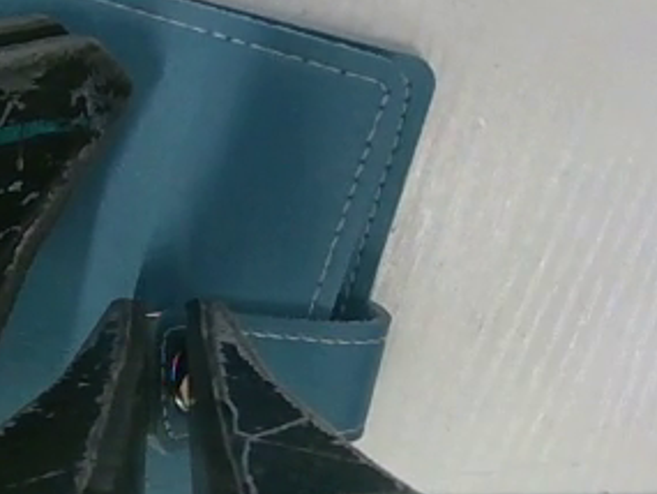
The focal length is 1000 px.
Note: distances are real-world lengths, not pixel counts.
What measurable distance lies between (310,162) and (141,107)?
0.095ft

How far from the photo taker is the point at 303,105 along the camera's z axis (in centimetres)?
16.2

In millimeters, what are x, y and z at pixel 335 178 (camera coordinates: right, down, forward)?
(1, -11, 167)

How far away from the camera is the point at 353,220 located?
0.556ft

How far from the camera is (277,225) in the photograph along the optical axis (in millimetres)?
166

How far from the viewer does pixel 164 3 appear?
15.3 centimetres

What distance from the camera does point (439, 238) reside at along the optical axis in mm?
177

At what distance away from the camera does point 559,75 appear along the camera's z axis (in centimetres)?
17.0

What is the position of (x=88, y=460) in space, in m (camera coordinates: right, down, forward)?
(-0.021, 0.018, 0.085)

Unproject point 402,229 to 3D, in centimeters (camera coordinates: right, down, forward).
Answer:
(1.2, -0.3, 17.5)

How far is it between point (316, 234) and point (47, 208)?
5.0cm

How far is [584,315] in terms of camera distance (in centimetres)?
18.5

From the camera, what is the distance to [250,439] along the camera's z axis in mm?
92

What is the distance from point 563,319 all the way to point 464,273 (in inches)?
0.79

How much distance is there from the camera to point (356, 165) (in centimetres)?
16.7

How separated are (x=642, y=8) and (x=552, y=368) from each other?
64mm
